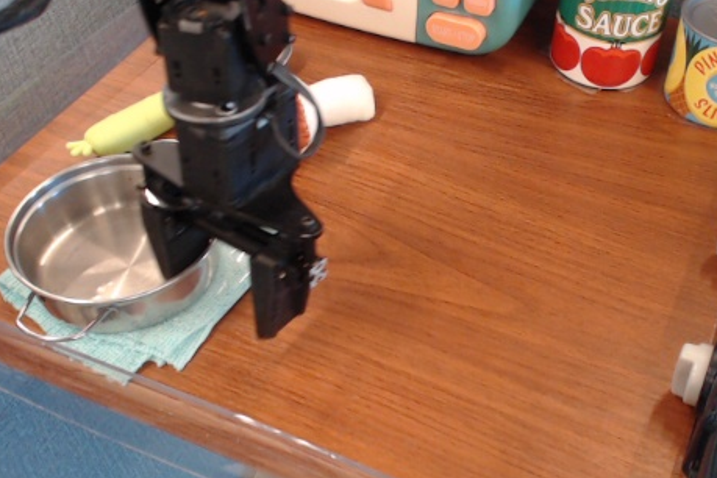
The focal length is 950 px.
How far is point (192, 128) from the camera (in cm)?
37.4
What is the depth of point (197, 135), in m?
0.38
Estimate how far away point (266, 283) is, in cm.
39.8
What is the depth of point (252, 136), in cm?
38.3
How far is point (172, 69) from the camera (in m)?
0.36
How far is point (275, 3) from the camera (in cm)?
35.9
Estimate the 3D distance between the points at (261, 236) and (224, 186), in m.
0.03
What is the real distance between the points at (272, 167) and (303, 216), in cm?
3.1
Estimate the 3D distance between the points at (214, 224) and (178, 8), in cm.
10.0
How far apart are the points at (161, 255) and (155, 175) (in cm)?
3.9
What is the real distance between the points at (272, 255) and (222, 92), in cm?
7.1
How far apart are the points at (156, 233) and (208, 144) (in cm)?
7.2
